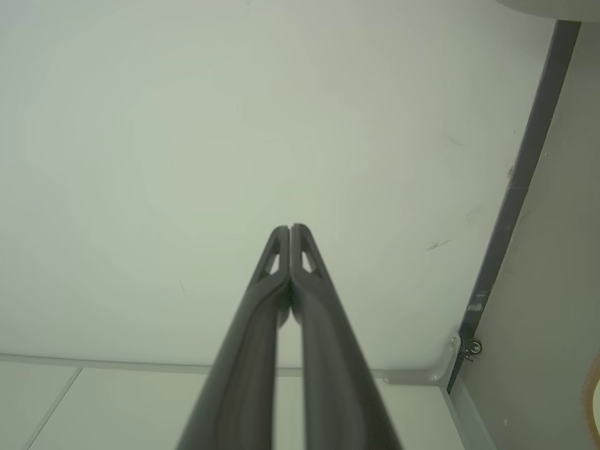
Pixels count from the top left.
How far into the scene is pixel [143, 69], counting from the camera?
Roughly 62.7 centimetres from the viewpoint.
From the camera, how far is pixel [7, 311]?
It's 91.6 centimetres away.
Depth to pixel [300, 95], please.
It's about 66.7 centimetres away.
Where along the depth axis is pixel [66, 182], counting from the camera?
Maybe 72.8 centimetres.
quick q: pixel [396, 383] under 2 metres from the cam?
Yep
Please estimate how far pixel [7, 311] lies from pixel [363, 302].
Around 117.3 centimetres.
